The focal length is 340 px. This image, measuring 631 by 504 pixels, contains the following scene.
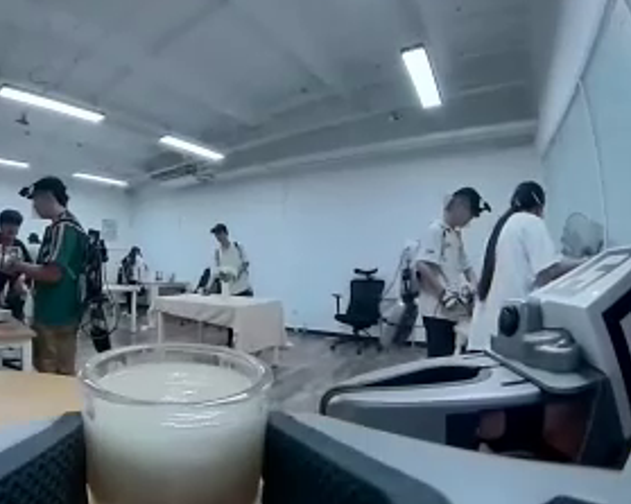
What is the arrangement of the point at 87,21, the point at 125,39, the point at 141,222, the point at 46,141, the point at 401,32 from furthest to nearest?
the point at 141,222
the point at 46,141
the point at 401,32
the point at 125,39
the point at 87,21

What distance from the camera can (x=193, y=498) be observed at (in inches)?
2.90

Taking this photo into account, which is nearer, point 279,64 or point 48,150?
point 279,64

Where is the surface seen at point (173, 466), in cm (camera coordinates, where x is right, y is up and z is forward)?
(-3.1, -5.4, 7.0)

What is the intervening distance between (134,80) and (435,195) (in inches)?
175.00

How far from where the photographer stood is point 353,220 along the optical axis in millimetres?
5496

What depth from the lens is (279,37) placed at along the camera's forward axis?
11.818ft

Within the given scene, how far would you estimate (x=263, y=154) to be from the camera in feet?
18.632

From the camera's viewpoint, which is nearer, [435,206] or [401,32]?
[401,32]

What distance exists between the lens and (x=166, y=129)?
17.308ft

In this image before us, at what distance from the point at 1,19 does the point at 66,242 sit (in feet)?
8.896

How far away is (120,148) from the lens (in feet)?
18.105

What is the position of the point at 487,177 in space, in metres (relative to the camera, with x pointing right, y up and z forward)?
(2.423, 0.995, 4.900)

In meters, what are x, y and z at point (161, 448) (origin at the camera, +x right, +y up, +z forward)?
(-0.033, -0.048, 0.069)

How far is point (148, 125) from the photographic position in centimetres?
472.9

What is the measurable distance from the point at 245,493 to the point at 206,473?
0.055 ft

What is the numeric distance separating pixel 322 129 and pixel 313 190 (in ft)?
3.282

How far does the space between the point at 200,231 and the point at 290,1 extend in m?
4.532

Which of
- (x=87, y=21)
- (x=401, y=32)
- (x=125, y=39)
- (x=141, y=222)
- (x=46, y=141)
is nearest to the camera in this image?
(x=87, y=21)

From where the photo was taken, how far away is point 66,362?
5.281ft

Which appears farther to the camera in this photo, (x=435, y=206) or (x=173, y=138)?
(x=435, y=206)

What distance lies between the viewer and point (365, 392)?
0.181 meters

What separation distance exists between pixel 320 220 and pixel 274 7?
128.53 inches
